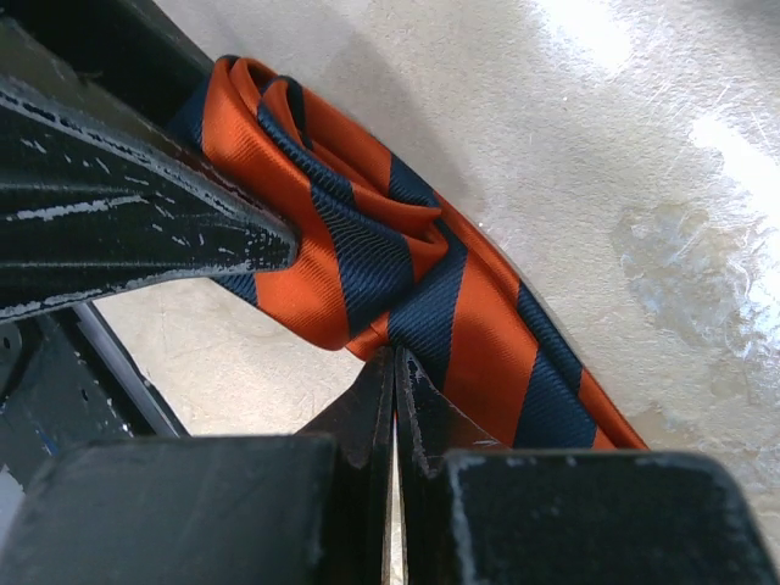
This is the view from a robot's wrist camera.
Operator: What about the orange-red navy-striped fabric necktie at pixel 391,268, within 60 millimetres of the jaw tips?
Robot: Yes.
